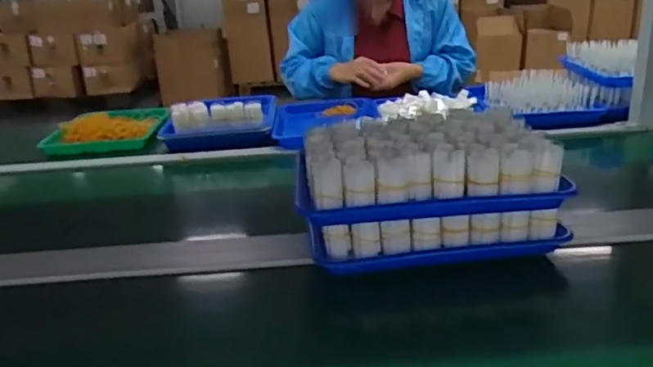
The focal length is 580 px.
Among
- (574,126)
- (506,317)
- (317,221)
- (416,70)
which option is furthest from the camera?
(416,70)

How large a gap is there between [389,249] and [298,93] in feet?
3.327

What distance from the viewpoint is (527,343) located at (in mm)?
729

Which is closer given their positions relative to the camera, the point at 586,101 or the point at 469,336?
the point at 469,336

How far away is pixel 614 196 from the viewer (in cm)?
128.5

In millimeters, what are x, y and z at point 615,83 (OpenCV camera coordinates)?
(632, -219, 1268)

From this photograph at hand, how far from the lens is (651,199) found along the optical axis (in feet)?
4.259

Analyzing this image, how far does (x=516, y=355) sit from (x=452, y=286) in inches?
4.54

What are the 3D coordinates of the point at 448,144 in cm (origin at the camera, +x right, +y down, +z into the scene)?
(14.6, -4.7, 69.6)

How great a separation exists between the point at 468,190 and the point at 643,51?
0.728 meters

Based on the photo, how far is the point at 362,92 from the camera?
1.616 metres

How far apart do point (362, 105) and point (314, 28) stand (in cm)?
29.1

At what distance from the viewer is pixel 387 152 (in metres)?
0.694

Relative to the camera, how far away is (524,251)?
740mm

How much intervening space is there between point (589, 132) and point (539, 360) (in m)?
0.652

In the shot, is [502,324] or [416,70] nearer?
[502,324]

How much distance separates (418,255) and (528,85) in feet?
2.664

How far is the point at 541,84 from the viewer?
1.378 m

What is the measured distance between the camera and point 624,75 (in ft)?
4.105

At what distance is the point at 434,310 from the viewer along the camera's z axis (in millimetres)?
771

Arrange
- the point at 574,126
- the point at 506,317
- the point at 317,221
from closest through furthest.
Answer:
the point at 317,221 < the point at 506,317 < the point at 574,126

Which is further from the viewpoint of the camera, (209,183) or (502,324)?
(209,183)

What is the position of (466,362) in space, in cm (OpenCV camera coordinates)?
(18.0, 23.1, 75.1)
